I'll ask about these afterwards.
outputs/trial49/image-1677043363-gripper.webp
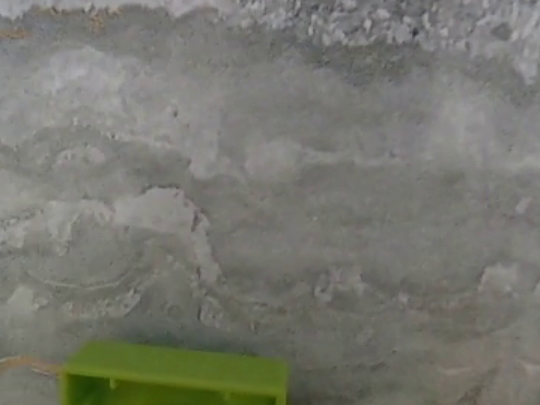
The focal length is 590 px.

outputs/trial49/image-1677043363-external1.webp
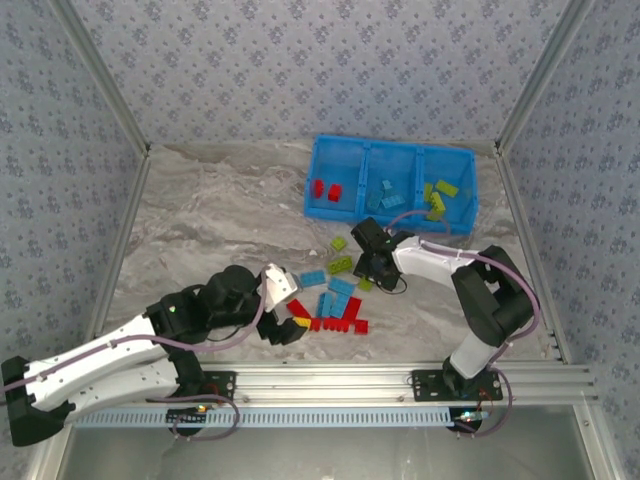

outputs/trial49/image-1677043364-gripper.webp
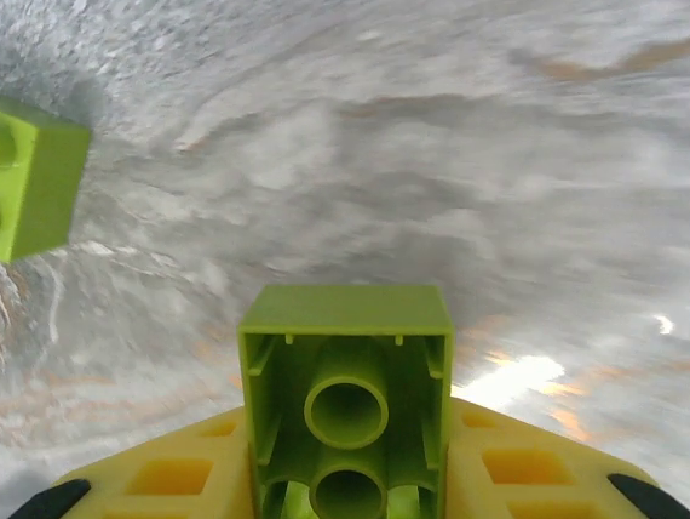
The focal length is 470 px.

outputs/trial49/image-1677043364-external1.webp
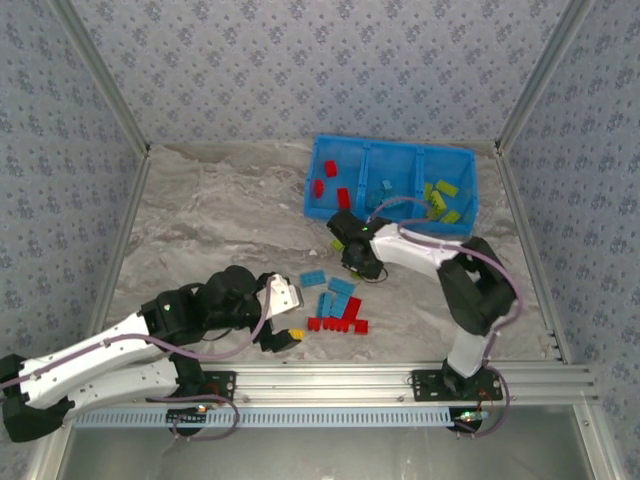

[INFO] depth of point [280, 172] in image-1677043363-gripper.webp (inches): 3.4
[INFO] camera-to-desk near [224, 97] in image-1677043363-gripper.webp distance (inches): 3.3
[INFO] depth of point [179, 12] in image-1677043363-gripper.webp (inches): 3.2
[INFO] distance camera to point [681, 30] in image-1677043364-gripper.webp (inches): 3.9
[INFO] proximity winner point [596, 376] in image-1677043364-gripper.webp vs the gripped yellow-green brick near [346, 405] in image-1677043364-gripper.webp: gripped yellow-green brick near [346, 405] in image-1677043364-gripper.webp
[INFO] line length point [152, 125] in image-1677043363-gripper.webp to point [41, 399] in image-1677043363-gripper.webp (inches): 2.0
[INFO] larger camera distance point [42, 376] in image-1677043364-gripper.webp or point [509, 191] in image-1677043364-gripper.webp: point [42, 376] in image-1677043364-gripper.webp
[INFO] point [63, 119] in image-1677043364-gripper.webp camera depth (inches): 4.4
